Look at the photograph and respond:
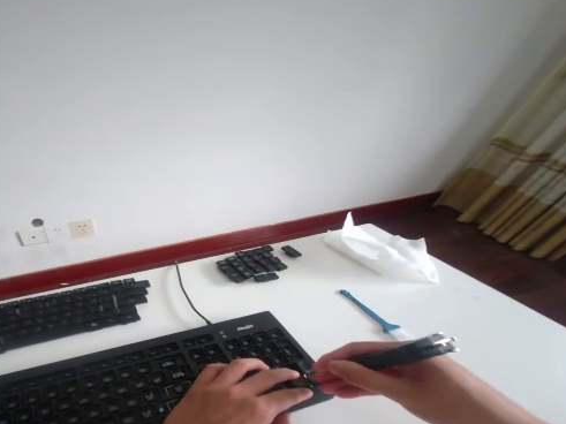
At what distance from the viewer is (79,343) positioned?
1.075 ft

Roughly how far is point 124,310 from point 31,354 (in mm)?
128

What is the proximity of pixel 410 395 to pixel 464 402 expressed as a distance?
33mm

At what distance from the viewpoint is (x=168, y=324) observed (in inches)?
15.29

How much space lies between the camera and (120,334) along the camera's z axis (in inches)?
13.86

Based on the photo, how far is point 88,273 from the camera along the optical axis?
119.2 cm

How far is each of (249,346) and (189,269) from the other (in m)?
0.190

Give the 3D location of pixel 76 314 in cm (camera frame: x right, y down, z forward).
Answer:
(-24.9, 15.7, 37.3)

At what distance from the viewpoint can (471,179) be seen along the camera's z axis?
95.64 inches

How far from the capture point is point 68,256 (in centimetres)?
129.3

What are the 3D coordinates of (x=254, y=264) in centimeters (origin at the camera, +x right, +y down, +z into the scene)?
(-4.0, 10.1, 54.7)

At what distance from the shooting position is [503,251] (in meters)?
2.117

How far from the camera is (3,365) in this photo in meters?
0.276

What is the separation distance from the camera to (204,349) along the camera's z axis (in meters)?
0.357

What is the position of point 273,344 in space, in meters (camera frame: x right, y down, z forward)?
(-0.005, 0.195, 0.388)
